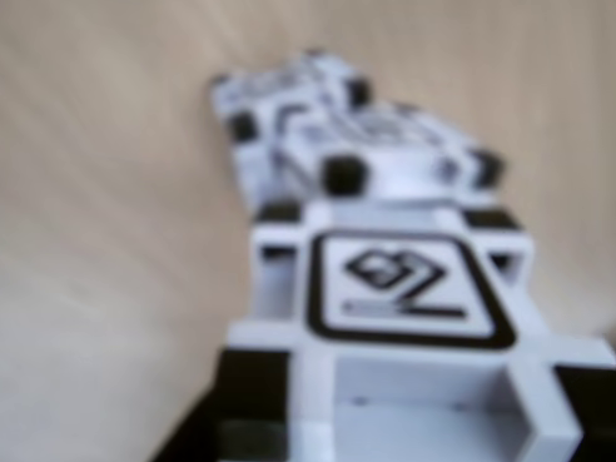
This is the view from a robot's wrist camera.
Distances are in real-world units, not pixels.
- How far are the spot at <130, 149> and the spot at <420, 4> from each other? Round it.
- Best guess: 16cm.
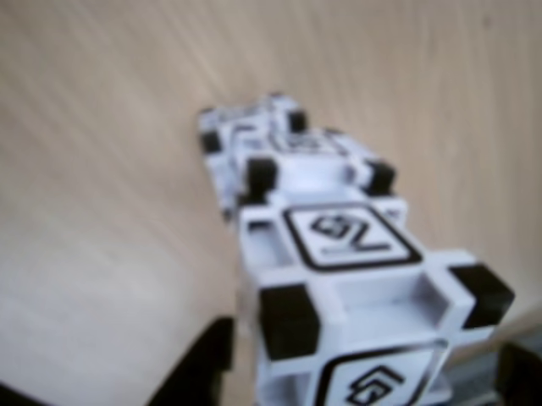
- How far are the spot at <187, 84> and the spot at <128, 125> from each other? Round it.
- Best guess: 5cm.
